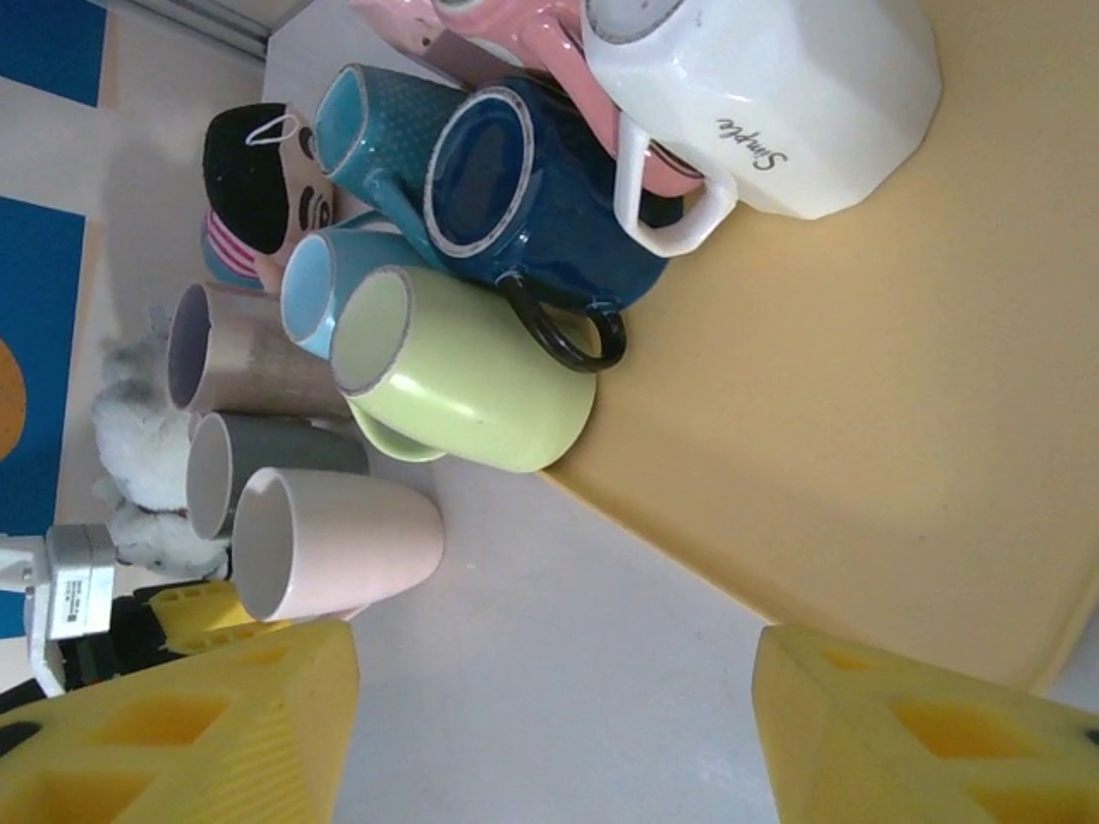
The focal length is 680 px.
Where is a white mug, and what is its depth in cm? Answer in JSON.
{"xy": [795, 102], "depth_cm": 19.1}
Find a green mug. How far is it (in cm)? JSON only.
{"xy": [440, 373], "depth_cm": 27.0}
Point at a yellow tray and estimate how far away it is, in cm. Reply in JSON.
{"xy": [845, 421], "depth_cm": 24.4}
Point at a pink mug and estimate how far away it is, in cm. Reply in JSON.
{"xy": [536, 35], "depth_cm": 23.3}
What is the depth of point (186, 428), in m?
0.536
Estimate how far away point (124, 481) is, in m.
0.555
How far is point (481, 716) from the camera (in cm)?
37.6
